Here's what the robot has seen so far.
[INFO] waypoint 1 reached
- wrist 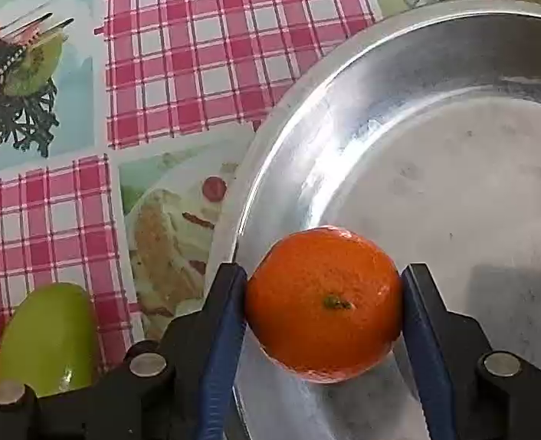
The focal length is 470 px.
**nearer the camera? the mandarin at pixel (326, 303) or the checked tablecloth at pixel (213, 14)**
The mandarin.

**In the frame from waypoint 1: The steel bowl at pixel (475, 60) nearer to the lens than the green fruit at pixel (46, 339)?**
No.

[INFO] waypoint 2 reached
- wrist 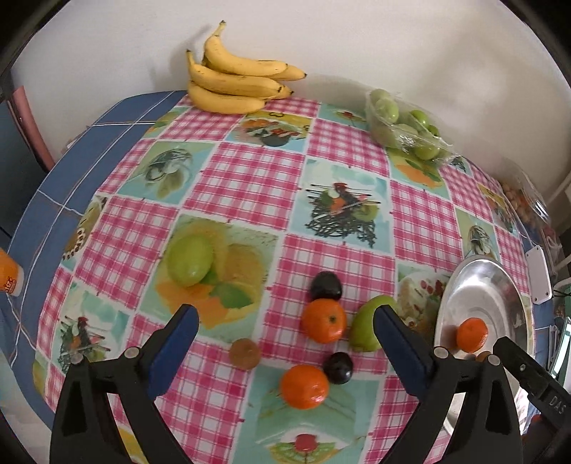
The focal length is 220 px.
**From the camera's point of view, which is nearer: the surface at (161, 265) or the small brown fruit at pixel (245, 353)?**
The small brown fruit at pixel (245, 353).

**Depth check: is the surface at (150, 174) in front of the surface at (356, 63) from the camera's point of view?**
Yes.

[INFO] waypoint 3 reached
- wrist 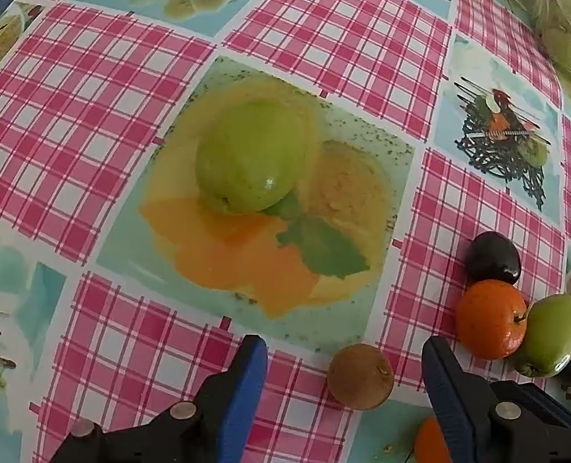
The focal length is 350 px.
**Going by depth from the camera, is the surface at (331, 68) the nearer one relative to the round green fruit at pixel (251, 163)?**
No.

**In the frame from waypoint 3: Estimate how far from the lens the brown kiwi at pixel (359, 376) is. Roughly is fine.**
11 cm.

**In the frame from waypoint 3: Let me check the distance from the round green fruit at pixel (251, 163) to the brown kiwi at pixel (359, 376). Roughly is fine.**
8 cm.

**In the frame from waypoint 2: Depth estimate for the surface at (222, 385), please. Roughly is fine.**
15 cm.

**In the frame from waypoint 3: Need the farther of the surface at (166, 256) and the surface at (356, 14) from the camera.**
The surface at (356, 14).

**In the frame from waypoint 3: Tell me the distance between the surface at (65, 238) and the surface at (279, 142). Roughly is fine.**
9 cm.

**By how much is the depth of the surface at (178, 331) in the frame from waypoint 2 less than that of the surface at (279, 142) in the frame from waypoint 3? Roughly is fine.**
4 cm.

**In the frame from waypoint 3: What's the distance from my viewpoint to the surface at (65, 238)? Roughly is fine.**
12 cm.

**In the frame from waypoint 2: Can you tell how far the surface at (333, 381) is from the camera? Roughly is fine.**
15 cm.

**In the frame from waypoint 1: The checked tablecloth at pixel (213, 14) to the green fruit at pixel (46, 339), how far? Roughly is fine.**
15 cm.

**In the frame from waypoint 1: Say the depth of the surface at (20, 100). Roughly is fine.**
19 cm.

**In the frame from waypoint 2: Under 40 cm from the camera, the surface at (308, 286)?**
Yes.

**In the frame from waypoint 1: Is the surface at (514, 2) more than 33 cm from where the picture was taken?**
No.

